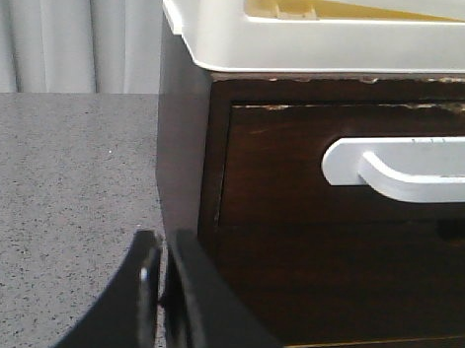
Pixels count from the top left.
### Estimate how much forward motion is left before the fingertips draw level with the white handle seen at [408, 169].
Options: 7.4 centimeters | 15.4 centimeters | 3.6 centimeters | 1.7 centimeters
15.4 centimeters

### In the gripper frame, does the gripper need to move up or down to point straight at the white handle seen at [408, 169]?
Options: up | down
down

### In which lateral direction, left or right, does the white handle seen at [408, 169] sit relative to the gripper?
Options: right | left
right

